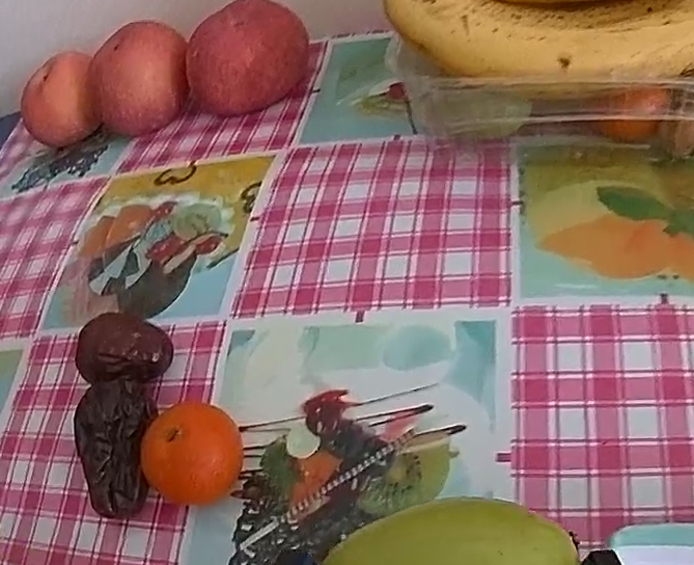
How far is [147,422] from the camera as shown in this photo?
0.796 ft

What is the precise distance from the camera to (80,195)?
0.389 m

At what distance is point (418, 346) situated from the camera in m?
0.250

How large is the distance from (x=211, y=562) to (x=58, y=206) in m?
0.270

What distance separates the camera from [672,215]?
0.857 ft

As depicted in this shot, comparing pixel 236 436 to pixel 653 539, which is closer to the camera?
pixel 653 539

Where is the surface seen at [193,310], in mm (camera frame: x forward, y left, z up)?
(296, 73, -11)

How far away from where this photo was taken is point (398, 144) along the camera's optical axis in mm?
343

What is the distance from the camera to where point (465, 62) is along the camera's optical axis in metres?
0.272

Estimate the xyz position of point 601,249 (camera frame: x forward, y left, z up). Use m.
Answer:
(0.256, -0.107, 0.016)

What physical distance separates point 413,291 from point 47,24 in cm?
42.0

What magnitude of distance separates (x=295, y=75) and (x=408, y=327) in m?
0.211

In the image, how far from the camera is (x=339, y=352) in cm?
25.8

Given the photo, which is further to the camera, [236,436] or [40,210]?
[40,210]

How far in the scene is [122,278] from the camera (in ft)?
1.061

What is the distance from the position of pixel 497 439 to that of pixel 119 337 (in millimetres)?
164

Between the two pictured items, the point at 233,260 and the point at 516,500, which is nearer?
the point at 516,500
